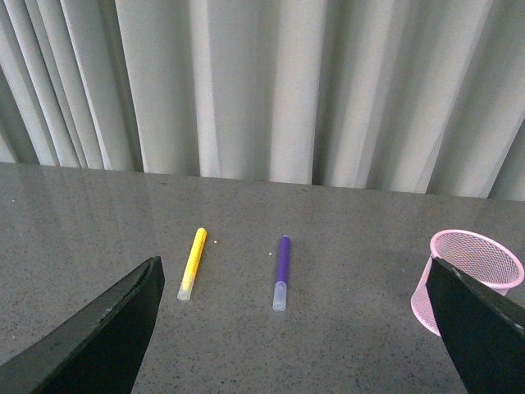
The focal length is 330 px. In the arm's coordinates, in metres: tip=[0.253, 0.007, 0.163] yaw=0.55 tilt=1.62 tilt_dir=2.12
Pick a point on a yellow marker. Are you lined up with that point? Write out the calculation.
Yellow marker: at (193, 263)
Going straight down, the gripper lands: below the image
Offset right in the image ≈ -0.096 m
Offset up in the image ≈ 0.280 m
Image right, in the arm's axes = (cos(yaw), sin(yaw)) = (cos(0.55), sin(0.55)) = (0.853, 0.523)
Image up, in the arm's axes = (-sin(yaw), cos(yaw)) = (-0.523, 0.853)
Move = offset right × image right + offset up × image up = -0.096 × (0.853, 0.523) + 0.280 × (-0.523, 0.853) = (-0.228, 0.189) m
New position = tip + move = (0.253, 0.007) + (-0.228, 0.189) = (0.025, 0.196) m
Distance to move = √((-0.228)² + 0.189²) = 0.296 m
Lined up (within 0.02 m)? 0.296 ≥ 0.02, so no
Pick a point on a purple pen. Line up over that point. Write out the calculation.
Purple pen: at (280, 272)
Going straight down, the gripper lands: below the image
Offset right in the image ≈ 0.024 m
Offset up in the image ≈ 0.271 m
Image right, in the arm's axes = (cos(yaw), sin(yaw)) = (cos(0.55), sin(0.55)) = (0.853, 0.523)
Image up, in the arm's axes = (-sin(yaw), cos(yaw)) = (-0.523, 0.853)
Move = offset right × image right + offset up × image up = 0.024 × (0.853, 0.523) + 0.271 × (-0.523, 0.853) = (-0.121, 0.244) m
New position = tip + move = (0.253, 0.007) + (-0.121, 0.244) = (0.132, 0.251) m
Distance to move = √((-0.121)² + 0.244²) = 0.272 m
Lined up already (within 0.02 m)? 0.272 ≥ 0.02, so no
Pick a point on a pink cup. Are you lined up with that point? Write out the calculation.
Pink cup: at (479, 259)
Going straight down, the gripper lands: below the image
Offset right in the image ≈ 0.253 m
Offset up in the image ≈ 0.226 m
Image right, in the arm's axes = (cos(yaw), sin(yaw)) = (cos(0.55), sin(0.55)) = (0.853, 0.523)
Image up, in the arm's axes = (-sin(yaw), cos(yaw)) = (-0.523, 0.853)
Move = offset right × image right + offset up × image up = 0.253 × (0.853, 0.523) + 0.226 × (-0.523, 0.853) = (0.098, 0.325) m
New position = tip + move = (0.253, 0.007) + (0.098, 0.325) = (0.351, 0.332) m
Distance to move = √(0.098² + 0.325²) = 0.339 m
Lined up (within 0.02 m)? 0.339 ≥ 0.02, so no
